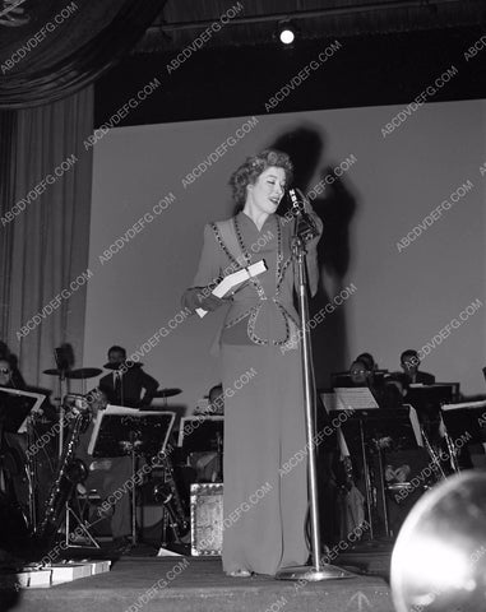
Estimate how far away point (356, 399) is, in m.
6.086
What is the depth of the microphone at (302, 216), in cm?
285.4
